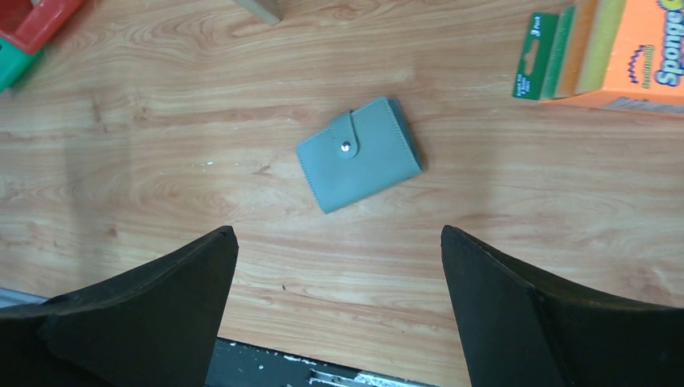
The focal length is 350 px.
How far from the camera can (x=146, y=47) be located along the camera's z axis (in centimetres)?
43.4

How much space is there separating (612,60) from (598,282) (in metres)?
0.172

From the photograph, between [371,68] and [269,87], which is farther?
[269,87]

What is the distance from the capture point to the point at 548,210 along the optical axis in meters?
0.285

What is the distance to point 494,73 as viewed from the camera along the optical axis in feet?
0.961

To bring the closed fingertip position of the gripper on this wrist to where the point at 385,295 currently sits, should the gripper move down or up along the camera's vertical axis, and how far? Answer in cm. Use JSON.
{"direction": "down", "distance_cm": 8.4}

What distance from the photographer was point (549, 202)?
0.931ft

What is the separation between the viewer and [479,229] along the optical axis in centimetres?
30.5

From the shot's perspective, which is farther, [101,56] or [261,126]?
[101,56]

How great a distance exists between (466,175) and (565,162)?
0.076 m

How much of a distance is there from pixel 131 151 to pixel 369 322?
0.372 meters

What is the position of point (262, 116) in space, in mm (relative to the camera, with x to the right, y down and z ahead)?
(-83, -82, 379)

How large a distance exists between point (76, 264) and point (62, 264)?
32 millimetres

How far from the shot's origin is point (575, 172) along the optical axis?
0.276 metres

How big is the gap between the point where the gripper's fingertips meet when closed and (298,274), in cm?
23.9

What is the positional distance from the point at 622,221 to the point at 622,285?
0.167ft

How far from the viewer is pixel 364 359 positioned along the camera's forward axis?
1.157ft

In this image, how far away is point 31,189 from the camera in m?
0.539

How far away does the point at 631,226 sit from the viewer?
0.868ft

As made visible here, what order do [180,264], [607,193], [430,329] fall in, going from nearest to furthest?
1. [180,264]
2. [607,193]
3. [430,329]

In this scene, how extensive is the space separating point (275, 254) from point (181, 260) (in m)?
0.288

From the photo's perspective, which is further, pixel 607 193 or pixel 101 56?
pixel 101 56

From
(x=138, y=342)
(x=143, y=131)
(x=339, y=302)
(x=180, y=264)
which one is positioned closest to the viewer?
(x=138, y=342)

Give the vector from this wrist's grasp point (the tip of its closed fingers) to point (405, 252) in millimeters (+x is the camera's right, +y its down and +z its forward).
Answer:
(70, 40, 181)

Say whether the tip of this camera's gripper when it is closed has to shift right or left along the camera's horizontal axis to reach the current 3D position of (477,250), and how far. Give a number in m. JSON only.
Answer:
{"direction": "right", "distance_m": 0.049}

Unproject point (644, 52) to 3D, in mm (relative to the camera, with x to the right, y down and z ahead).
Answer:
(181, -82, 202)

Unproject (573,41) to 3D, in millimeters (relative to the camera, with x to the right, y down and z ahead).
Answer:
(164, -105, 240)
